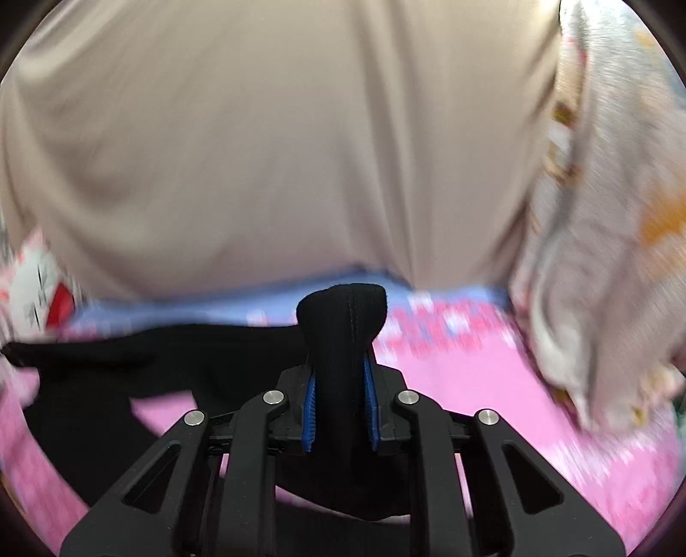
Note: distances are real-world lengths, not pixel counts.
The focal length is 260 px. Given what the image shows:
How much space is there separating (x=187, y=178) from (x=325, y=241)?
0.217 metres

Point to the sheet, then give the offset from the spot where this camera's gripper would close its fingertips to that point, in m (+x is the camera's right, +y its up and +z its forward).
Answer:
[471,377], offset (0.163, -0.086, 0.161)

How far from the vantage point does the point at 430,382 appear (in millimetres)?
300

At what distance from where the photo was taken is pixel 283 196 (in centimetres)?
32.0

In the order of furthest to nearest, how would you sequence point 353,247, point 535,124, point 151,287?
point 151,287 > point 353,247 > point 535,124

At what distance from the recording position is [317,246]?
0.373 metres

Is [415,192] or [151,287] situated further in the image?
[151,287]

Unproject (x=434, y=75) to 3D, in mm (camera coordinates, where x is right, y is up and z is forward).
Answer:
(100, 220, 210)

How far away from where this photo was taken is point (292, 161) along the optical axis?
0.961 feet

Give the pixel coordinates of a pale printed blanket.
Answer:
(608, 257)

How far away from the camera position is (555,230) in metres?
0.285

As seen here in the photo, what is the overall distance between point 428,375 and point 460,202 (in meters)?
0.225

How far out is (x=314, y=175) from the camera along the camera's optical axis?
30.3cm

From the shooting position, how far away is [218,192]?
315 millimetres

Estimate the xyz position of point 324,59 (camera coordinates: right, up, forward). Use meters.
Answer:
(-0.017, 0.236, 0.212)

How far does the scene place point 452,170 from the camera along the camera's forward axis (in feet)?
0.934

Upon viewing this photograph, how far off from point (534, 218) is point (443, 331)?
22.1 cm

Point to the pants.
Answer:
[343,326]

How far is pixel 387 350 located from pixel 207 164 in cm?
34.8

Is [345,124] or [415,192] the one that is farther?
[415,192]
